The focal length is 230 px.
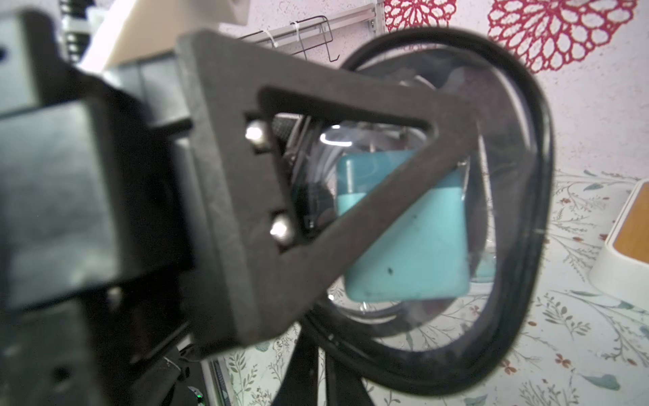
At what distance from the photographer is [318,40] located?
0.56 metres

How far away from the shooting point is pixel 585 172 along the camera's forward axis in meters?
0.45

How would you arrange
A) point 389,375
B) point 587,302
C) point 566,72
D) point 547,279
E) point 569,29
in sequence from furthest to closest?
point 566,72, point 569,29, point 547,279, point 587,302, point 389,375

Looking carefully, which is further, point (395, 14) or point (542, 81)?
point (395, 14)

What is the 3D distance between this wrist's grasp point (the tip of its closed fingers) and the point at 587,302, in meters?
0.38

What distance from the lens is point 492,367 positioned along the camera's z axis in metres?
0.06

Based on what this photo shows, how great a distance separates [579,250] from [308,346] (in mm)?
467

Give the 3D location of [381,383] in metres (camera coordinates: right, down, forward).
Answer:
(0.017, 0.047, 0.062)

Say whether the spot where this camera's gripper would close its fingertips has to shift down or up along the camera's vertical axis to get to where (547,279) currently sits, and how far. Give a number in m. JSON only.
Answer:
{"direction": "down", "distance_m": 0.053}

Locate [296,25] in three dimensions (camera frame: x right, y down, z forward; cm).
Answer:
(-5.6, -36.5, 51.2)

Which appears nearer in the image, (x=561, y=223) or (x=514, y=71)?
(x=514, y=71)

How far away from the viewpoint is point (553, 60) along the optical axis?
441 mm

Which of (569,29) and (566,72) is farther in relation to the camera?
(566,72)

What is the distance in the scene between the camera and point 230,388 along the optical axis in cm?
31.2

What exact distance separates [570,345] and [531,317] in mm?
37

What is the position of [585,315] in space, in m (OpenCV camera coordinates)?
(0.318, 0.130, 0.271)

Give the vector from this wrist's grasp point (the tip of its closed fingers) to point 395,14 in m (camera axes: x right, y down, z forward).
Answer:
(0.204, -0.525, 0.527)

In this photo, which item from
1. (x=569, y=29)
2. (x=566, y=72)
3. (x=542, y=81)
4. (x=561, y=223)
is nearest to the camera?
(x=561, y=223)

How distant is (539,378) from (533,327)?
55mm

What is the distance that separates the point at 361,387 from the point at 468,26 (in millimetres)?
694

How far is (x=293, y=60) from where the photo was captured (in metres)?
0.05

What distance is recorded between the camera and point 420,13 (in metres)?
0.58

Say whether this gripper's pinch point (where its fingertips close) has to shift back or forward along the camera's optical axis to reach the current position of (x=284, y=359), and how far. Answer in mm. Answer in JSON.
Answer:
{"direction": "back", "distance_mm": 26}

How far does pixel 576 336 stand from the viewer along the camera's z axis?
0.26m

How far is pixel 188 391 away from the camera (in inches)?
11.50

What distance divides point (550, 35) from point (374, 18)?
0.40 m

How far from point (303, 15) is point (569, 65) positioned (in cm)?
55.5
